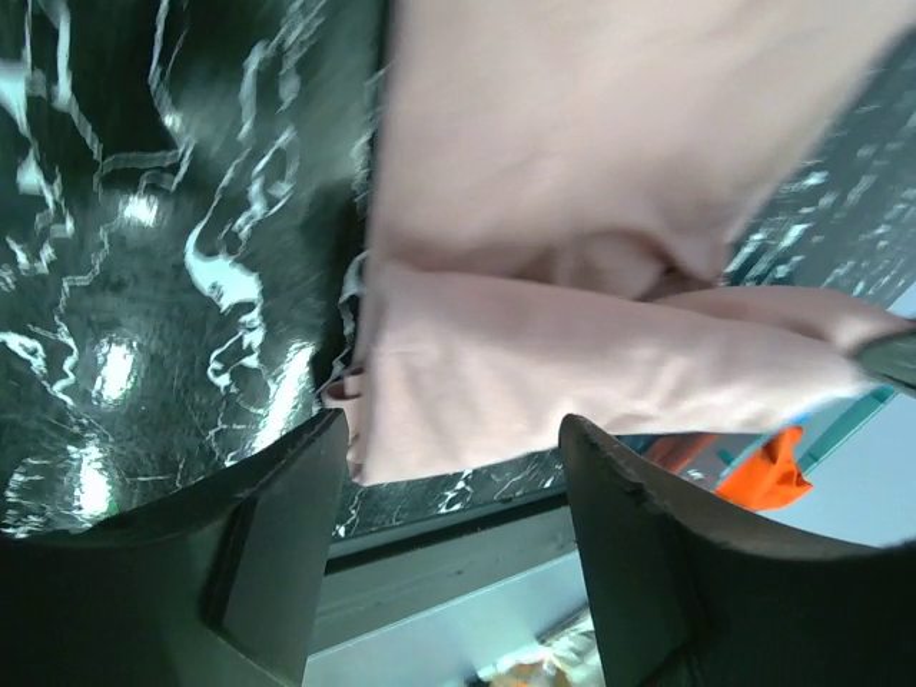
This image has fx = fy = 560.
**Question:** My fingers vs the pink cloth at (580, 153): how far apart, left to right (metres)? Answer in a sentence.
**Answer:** The sideways correction needed to align the end effector with the pink cloth at (580, 153) is 0.044 m right.

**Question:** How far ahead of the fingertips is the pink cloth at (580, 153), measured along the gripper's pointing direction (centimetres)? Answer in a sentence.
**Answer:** In the pointing direction, the distance still to close between the jaws and the pink cloth at (580, 153) is 10.0 cm.

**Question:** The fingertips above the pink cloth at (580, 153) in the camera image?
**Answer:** No.

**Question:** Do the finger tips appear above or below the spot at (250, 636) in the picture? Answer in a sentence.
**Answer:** The finger tips appear above the spot at (250, 636) in the picture.

